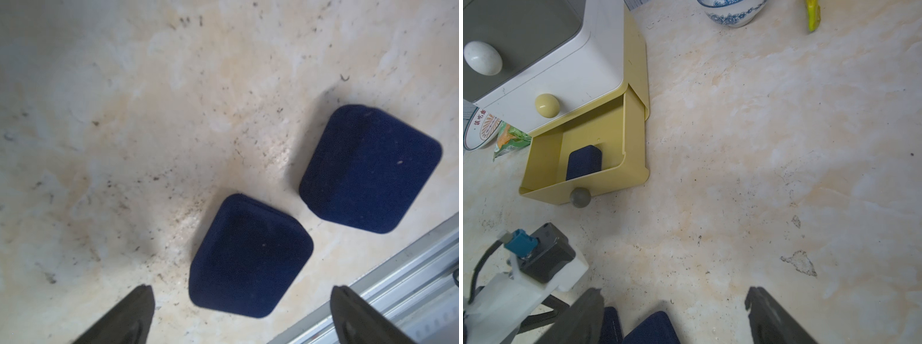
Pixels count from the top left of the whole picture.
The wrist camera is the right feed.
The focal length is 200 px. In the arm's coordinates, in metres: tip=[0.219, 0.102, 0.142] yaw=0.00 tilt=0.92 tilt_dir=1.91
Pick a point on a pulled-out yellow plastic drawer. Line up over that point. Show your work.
Pulled-out yellow plastic drawer: at (615, 180)
Going straight down, the gripper lands at: (727, 276)
Offset right in the image ~ -0.137 m
Offset up in the image ~ 0.109 m
Image right, in the arm's axes = (cos(yaw), sin(yaw)) = (cos(0.00), sin(0.00)) = (1.000, 0.000)
Image up, in the arm's axes = (-sin(yaw), cos(yaw)) = (0.000, 1.000)
Move = offset right * image right + offset up * image up = -0.137 * (1.000, 0.000) + 0.109 * (0.000, 1.000) = (-0.137, 0.109) m
Goal = tip + move = (0.219, 0.102) + (-0.137, 0.109) = (0.082, 0.211) m
Distance to move = sqrt((-0.137)**2 + 0.109**2) = 0.175 m
Lined up already (within 0.02 m)? 0.175 >= 0.02, so no
